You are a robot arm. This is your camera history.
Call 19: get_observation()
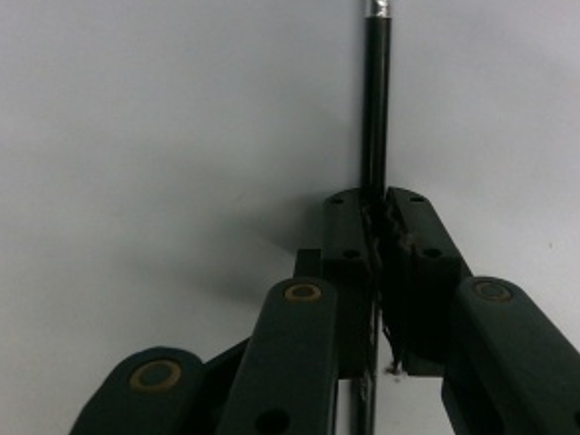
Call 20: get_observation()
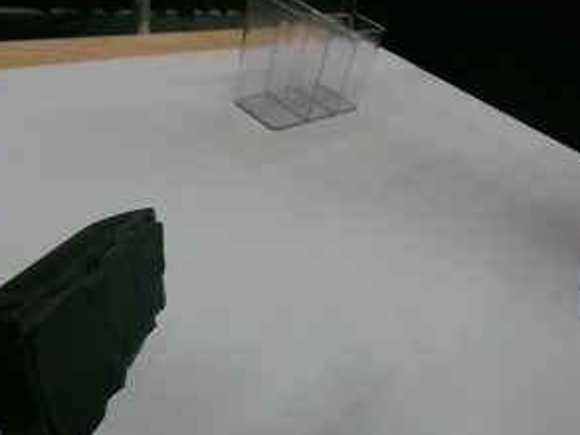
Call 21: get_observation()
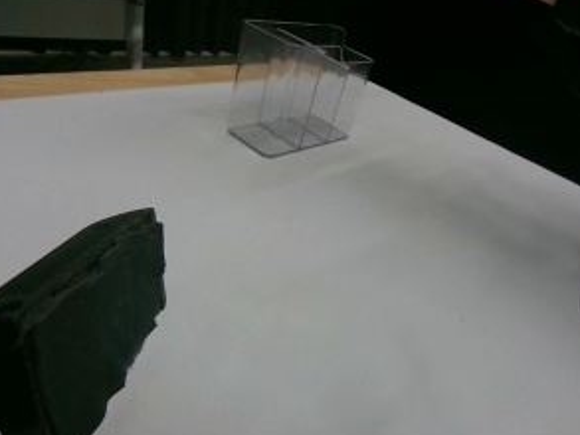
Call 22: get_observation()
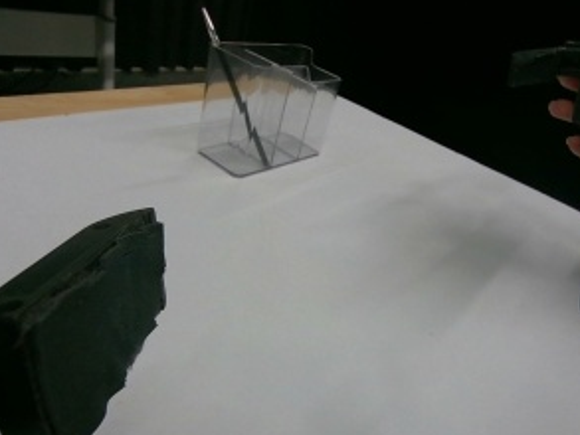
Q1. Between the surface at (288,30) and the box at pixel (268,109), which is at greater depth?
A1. The surface at (288,30).

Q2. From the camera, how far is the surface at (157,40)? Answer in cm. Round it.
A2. 228 centimetres.

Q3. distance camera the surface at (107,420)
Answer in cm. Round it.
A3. 19 centimetres.

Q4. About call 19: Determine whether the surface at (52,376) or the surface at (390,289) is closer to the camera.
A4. The surface at (390,289).

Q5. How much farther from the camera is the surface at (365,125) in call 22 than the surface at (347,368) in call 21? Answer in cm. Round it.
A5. 38 centimetres.

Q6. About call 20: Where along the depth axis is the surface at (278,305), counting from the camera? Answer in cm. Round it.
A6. 24 centimetres.

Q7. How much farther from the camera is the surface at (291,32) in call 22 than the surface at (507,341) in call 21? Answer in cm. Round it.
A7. 79 centimetres.

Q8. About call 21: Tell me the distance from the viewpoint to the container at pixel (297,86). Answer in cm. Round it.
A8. 36 centimetres.

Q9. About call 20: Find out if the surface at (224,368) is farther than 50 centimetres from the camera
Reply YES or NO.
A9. NO.

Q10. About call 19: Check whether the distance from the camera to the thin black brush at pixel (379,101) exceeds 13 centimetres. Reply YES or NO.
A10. NO.

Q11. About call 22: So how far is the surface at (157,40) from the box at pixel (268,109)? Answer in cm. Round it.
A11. 219 centimetres.

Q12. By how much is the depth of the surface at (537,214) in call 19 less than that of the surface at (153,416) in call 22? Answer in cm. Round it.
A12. 9 centimetres.

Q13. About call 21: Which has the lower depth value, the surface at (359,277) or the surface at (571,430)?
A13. The surface at (571,430).

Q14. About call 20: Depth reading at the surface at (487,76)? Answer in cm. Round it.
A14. 66 centimetres.

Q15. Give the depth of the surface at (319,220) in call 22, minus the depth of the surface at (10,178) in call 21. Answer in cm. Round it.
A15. 7 centimetres.

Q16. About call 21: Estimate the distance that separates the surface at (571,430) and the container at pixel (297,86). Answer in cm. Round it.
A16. 30 centimetres.

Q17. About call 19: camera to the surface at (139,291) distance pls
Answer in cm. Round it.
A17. 11 centimetres.

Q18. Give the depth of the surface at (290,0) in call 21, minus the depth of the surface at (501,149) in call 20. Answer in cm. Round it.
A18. 61 centimetres.

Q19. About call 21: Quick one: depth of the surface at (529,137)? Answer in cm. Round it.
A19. 62 centimetres.

